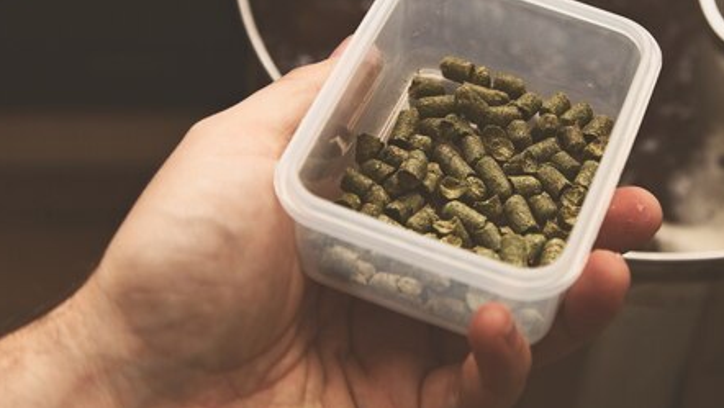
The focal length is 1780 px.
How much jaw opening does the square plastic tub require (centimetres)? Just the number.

9.1

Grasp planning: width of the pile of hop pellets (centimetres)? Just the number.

7.2

